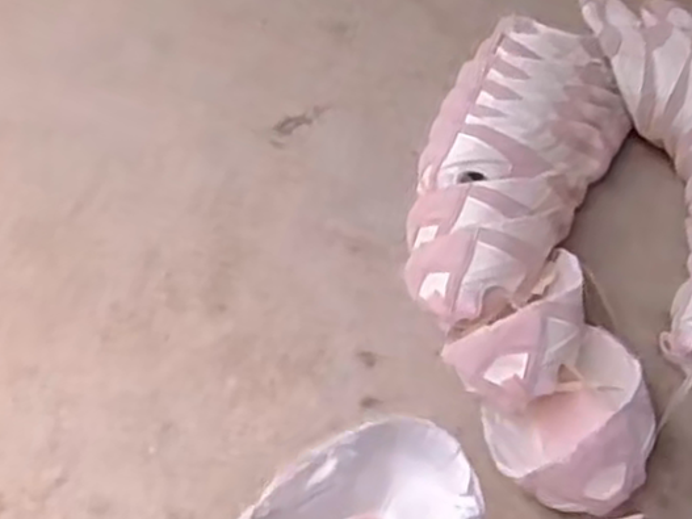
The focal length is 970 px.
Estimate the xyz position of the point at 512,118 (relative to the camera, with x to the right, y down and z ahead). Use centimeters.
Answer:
(17.5, -14.7, 100.6)

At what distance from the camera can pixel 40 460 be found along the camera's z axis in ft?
3.225

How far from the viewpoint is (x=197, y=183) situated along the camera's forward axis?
3.809ft

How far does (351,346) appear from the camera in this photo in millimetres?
1001

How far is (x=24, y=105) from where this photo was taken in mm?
1257

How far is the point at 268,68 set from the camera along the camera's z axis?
50.24 inches

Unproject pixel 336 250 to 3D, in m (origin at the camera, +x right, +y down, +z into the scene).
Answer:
(-0.007, -0.010, 1.104)

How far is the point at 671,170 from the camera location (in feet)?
3.487

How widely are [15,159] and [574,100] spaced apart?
2.110 ft

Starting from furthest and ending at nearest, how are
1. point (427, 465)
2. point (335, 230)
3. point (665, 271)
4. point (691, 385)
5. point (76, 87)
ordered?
point (76, 87), point (335, 230), point (665, 271), point (691, 385), point (427, 465)

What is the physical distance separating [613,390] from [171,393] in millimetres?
440

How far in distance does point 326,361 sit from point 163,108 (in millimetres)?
430

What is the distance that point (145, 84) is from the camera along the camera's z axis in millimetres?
1273

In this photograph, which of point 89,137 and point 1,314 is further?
point 89,137

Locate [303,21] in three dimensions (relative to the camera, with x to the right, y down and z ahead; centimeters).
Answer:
(-4.9, -30.7, 130.5)

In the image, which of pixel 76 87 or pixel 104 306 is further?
pixel 76 87

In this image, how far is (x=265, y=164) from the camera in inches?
46.11

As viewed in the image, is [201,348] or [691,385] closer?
[691,385]

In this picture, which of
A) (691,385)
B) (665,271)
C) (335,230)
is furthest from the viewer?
(335,230)

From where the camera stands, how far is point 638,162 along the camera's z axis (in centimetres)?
109.8

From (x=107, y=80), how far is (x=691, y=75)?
710 millimetres

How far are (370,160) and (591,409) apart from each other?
0.451 m

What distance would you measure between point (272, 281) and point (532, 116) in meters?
0.326
